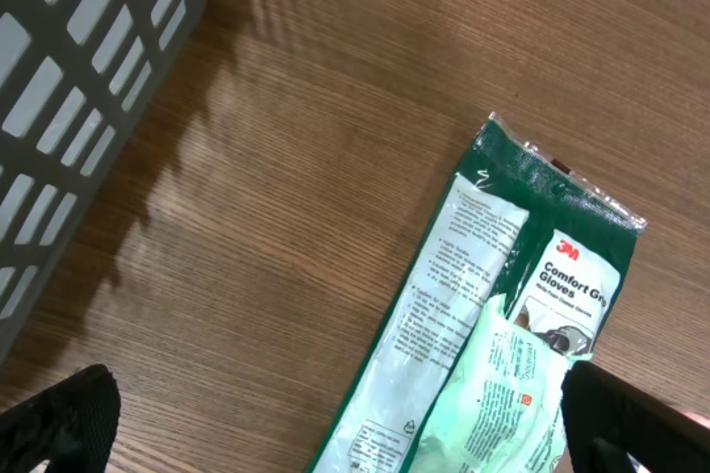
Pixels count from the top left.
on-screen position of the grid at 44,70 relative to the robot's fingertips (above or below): above
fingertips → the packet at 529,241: 21.2 cm
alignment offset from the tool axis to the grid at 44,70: 9.4 cm left and 6.1 cm up
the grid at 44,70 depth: 13.4 cm
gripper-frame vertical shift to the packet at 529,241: 4.8 cm down
